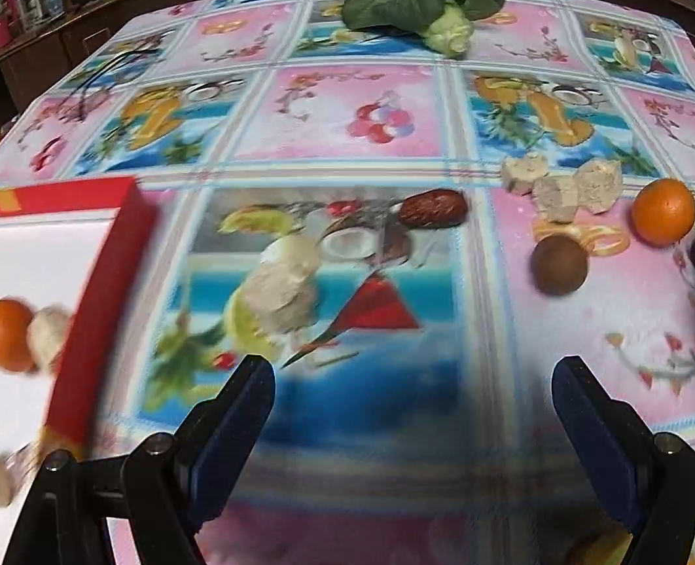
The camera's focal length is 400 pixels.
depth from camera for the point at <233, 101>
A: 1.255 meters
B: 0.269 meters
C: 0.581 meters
B
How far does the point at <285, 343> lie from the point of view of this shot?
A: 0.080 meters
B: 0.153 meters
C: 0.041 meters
B
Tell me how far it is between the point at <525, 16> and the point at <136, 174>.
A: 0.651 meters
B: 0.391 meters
B
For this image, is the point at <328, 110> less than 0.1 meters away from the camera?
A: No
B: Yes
A
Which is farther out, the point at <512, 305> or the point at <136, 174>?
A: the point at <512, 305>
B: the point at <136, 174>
B
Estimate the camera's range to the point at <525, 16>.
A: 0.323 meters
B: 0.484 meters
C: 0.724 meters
A
